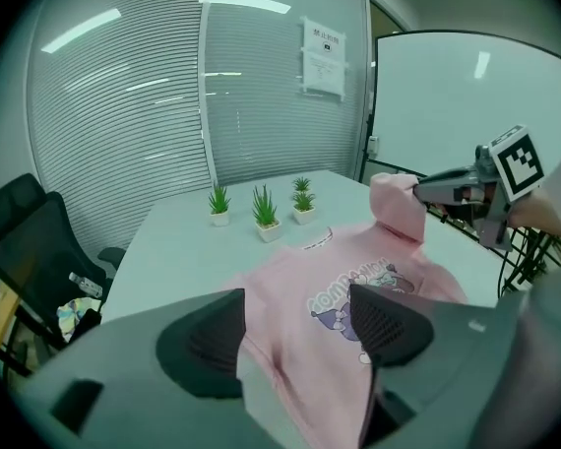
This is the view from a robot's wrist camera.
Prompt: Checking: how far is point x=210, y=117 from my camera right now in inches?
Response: 22.9

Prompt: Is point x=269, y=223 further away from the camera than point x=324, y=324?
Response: Yes

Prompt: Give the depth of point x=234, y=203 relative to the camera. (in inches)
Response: 21.9

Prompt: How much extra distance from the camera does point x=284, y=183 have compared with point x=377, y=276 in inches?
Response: 18.0

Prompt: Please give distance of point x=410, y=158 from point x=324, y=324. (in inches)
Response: 39.1

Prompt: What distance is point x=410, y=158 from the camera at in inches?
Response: 25.2

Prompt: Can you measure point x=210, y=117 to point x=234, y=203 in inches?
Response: 17.9

